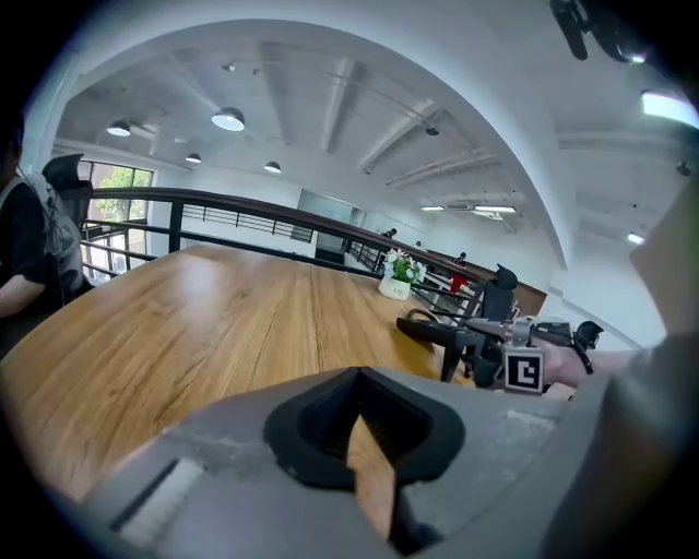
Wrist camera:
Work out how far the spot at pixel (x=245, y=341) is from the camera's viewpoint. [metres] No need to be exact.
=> 0.2 m
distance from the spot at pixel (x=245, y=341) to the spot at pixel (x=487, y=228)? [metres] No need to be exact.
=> 6.0 m
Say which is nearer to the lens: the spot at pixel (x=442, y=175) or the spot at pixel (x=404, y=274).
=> The spot at pixel (x=404, y=274)
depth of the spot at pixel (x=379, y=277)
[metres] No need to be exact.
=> 0.9 m
